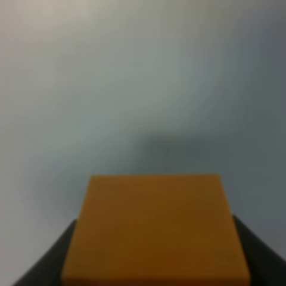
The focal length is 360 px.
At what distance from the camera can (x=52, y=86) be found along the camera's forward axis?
15.3 centimetres

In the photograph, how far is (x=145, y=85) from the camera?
0.504 feet

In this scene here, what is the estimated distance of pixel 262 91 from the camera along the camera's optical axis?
0.16 metres

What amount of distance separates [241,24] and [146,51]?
3.9cm

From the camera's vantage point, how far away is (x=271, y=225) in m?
0.18

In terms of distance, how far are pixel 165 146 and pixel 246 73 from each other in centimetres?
4.7

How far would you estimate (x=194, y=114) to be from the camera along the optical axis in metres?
0.16

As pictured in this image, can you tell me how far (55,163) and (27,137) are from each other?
0.02 meters

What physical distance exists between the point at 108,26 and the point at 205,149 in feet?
0.23

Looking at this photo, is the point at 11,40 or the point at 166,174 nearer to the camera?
the point at 11,40

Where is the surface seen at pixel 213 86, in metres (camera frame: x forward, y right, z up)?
(0.155, 0.030, 0.024)

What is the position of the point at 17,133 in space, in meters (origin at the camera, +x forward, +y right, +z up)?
(0.160, -0.056, 0.004)

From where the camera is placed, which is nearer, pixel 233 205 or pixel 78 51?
pixel 78 51

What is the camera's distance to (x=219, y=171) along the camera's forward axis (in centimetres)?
17.0

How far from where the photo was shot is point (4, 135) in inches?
6.33

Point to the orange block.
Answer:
(156,229)

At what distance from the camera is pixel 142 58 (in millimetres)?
150
